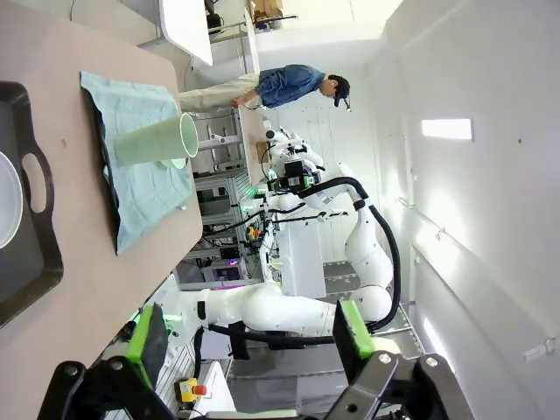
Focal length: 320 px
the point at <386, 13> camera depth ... 3.6 m.
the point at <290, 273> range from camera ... 2.6 m.
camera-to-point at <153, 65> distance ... 0.8 m.
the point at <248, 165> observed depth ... 2.2 m.
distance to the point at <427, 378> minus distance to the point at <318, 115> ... -4.8 m.
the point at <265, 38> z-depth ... 3.8 m.
